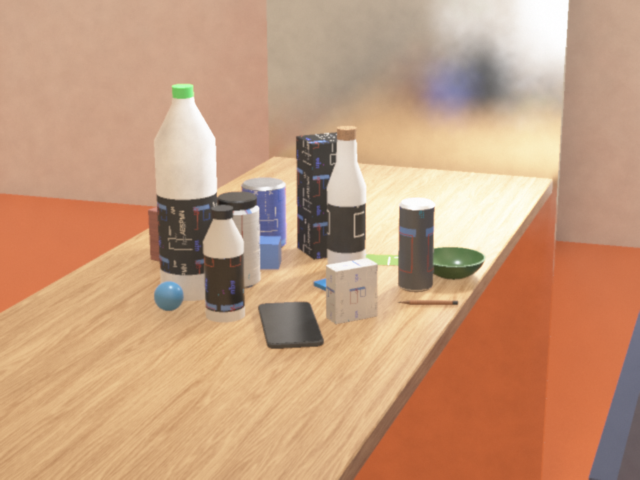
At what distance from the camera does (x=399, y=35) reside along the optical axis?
2.446 metres

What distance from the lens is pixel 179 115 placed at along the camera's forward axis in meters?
1.677

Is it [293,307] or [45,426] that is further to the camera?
[293,307]

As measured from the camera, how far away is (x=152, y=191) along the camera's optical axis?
5579 mm

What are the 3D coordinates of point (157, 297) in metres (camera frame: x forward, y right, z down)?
(1.679, -0.231, 0.082)

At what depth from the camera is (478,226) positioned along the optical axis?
2.097 m

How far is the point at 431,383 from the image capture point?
8.681 feet

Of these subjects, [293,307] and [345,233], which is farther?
[345,233]

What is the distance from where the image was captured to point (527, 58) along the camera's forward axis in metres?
2.368

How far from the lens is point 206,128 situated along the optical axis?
1.697m

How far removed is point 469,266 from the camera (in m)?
1.792

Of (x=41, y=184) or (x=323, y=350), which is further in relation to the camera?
(x=41, y=184)

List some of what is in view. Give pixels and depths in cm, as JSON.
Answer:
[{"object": "box", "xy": [351, 291], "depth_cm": 164.1}, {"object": "bowl", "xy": [456, 262], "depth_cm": 187.4}]

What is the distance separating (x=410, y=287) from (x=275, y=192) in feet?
1.014

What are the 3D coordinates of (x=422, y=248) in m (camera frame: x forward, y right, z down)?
(1.746, 0.152, 0.013)

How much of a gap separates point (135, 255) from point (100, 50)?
3687 mm

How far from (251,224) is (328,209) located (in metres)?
0.133

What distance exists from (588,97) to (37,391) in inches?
148.43
